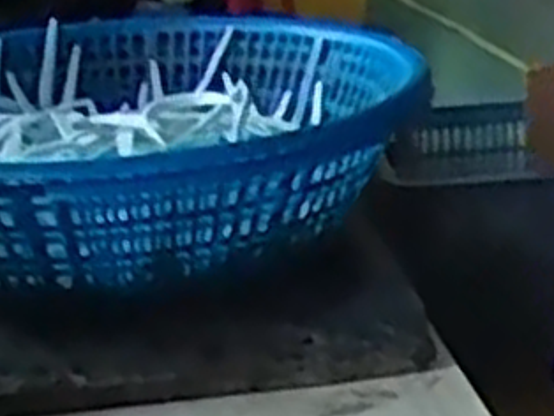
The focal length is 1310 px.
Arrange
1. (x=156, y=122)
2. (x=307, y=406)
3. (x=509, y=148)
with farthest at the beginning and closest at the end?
(x=509, y=148) → (x=156, y=122) → (x=307, y=406)

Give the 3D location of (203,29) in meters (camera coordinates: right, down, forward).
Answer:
(-0.070, -0.171, 1.259)

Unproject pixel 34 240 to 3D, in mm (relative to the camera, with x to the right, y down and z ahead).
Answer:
(-173, 23, 932)

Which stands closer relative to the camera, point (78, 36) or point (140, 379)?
point (140, 379)

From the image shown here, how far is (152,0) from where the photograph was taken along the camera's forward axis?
134.7 centimetres

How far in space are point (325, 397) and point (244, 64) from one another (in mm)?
459

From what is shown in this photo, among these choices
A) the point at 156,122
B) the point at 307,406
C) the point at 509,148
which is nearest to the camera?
the point at 307,406

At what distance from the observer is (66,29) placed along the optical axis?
1266mm

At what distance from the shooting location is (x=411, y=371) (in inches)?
36.23

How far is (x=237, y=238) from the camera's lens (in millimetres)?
955

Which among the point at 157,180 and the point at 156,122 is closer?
the point at 157,180

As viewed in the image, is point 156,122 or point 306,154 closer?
point 306,154

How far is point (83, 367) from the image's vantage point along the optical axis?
2.981 ft

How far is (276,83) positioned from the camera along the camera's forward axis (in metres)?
1.243

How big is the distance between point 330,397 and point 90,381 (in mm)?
168

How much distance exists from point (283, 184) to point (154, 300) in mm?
127

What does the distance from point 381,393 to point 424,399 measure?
34mm

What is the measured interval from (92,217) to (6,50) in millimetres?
382

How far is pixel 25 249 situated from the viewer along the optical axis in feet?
3.104

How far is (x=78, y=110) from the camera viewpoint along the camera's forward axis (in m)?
1.208

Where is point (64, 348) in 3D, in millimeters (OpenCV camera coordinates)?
(-152, 100, 928)

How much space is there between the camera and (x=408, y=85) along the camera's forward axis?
1016 millimetres

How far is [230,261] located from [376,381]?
0.472ft
